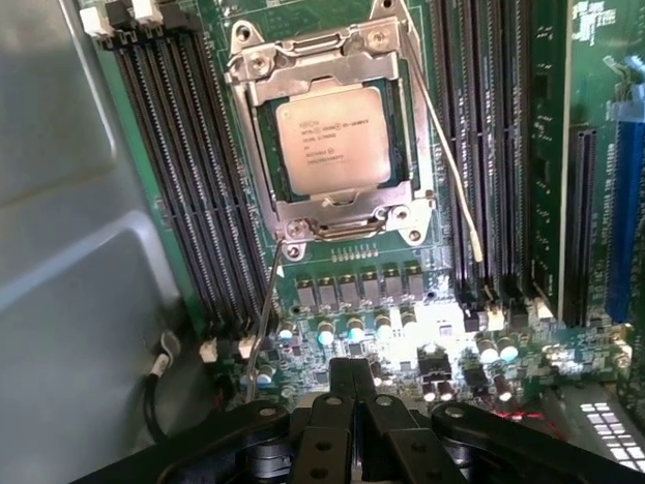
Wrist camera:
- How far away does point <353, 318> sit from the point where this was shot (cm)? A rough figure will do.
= 21
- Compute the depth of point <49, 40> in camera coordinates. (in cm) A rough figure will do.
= 15
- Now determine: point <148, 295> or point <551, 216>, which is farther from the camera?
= point <148, 295>
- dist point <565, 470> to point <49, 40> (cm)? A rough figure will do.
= 20
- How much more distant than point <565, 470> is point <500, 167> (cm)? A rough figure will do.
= 9
